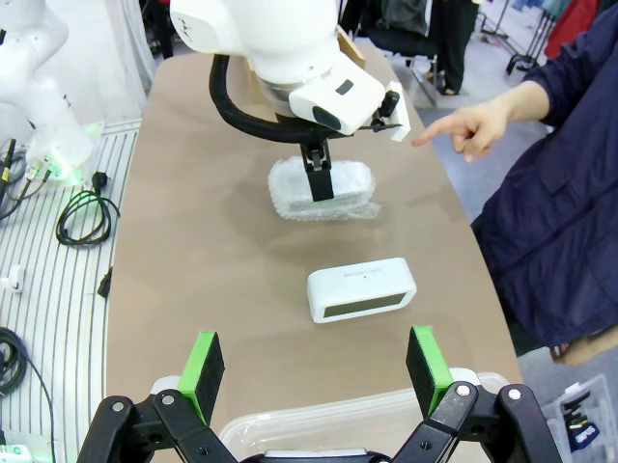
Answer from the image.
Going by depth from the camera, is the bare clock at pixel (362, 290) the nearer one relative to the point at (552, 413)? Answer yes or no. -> Yes.
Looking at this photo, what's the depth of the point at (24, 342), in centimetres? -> Around 53.3 cm.
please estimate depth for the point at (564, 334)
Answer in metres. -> Around 0.507 m.
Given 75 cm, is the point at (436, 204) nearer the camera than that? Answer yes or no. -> Yes.
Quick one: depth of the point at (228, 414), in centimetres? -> Around 40.1 cm.
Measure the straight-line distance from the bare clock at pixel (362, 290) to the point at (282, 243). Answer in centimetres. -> Around 16.4 cm.
